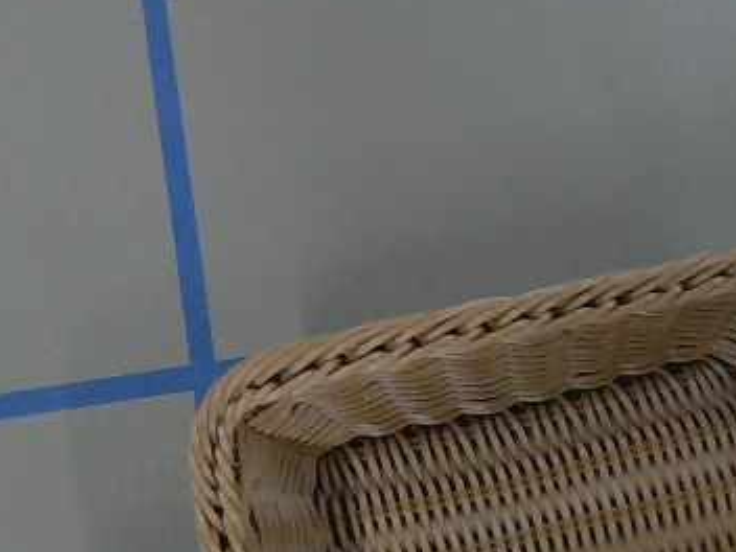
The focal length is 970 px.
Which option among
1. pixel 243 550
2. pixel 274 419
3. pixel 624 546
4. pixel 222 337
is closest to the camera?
pixel 243 550

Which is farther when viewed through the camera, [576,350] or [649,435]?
[649,435]

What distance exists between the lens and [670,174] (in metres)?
0.374

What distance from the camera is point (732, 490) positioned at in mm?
339

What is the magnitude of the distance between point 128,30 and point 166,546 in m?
0.203

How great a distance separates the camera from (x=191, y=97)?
386mm

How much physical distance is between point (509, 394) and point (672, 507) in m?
0.070

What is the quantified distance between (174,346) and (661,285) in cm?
18.0

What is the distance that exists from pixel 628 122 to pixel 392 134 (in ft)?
0.302

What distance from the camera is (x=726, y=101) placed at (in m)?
0.379

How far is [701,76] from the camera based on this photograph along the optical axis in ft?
1.249

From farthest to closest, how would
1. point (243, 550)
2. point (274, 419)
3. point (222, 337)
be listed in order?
point (222, 337) > point (274, 419) > point (243, 550)

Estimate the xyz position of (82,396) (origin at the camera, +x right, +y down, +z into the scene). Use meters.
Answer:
(-0.108, 0.045, 0.366)

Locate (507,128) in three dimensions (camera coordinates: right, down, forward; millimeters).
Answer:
(54, -58, 380)

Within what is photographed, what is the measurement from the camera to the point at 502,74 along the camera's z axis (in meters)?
0.384

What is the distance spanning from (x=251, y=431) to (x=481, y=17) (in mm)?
191

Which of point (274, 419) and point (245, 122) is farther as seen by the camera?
point (245, 122)

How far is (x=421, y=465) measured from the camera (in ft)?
1.125

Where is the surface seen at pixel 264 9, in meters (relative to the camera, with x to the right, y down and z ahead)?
(-0.042, -0.107, 0.391)

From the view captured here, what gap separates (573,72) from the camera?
38.3cm

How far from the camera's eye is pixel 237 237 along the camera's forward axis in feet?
1.232

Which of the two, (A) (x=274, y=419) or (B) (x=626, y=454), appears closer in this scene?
(A) (x=274, y=419)

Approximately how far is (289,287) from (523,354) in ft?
0.340
